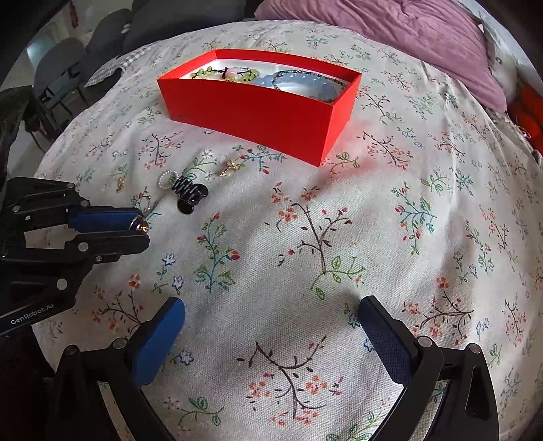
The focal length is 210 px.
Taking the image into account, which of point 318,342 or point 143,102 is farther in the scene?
point 143,102

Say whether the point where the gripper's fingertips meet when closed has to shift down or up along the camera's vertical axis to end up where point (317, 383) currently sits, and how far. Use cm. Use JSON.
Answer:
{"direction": "down", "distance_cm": 3.8}

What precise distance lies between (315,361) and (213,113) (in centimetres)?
19.9

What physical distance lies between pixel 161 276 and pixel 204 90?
14.9cm

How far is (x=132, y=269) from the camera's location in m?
0.122

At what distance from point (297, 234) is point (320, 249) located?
17 millimetres

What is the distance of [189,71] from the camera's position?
164 mm

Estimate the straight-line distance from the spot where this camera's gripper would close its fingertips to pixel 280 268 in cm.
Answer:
2.3

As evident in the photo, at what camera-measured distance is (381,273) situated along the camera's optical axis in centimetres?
11.6

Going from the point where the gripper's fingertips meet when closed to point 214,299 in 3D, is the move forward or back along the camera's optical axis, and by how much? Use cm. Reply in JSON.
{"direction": "back", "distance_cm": 1.8}

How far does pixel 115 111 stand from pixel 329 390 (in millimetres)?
425

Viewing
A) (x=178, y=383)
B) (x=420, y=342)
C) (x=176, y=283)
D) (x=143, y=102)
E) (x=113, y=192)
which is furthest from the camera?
(x=143, y=102)

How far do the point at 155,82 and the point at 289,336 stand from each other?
1.344ft

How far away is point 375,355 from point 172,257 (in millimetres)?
138

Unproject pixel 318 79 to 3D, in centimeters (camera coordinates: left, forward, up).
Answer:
(-4.1, 14.5, 14.4)

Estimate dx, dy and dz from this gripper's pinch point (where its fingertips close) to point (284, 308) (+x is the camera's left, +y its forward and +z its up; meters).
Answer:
(-0.006, -0.021, -0.001)

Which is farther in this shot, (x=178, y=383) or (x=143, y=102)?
(x=143, y=102)

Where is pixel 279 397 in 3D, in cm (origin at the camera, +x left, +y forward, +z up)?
(-0.4, 8.5, -8.1)

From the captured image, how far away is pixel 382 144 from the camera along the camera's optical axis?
163mm

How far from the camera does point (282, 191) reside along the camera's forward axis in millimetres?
140

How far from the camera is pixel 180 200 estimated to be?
0.461ft

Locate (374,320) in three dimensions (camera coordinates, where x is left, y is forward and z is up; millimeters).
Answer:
(-50, 88, -40)

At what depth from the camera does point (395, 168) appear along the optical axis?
148 mm

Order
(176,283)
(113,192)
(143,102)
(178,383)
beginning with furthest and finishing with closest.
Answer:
(143,102) > (113,192) > (176,283) > (178,383)

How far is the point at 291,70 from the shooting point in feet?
0.473

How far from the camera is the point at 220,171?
5.95 inches
